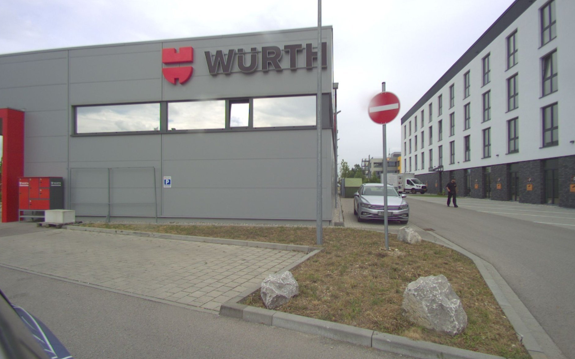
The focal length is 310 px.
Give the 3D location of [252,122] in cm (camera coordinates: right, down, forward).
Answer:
(-124, -198, 1089)

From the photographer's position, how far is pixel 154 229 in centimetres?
911

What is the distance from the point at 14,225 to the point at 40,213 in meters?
1.08

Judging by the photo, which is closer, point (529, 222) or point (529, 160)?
point (529, 222)

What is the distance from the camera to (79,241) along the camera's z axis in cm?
785

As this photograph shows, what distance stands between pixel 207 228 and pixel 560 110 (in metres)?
21.1

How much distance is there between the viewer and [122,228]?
9.58 meters

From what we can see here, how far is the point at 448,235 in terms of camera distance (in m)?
8.56

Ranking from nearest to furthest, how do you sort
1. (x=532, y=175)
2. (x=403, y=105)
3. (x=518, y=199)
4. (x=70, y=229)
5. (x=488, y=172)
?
(x=403, y=105) → (x=70, y=229) → (x=532, y=175) → (x=518, y=199) → (x=488, y=172)

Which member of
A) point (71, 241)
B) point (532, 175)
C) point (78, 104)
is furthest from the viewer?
point (532, 175)

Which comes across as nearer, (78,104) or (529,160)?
(78,104)

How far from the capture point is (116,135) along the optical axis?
11593 mm

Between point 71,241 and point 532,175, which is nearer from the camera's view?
point 71,241

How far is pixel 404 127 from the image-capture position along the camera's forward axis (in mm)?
60461

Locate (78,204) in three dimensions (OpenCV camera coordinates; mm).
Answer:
(-8080, 931, 11815)

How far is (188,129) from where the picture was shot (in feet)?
36.9

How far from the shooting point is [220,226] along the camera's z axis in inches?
384

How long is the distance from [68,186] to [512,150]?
93.8ft

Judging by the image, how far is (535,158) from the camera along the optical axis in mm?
20479

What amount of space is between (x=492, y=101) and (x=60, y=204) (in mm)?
30670

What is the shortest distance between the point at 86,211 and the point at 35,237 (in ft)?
11.3

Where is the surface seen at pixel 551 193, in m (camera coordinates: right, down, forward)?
(16.78, 0.84, 19.67)

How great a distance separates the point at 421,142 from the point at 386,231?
1750 inches
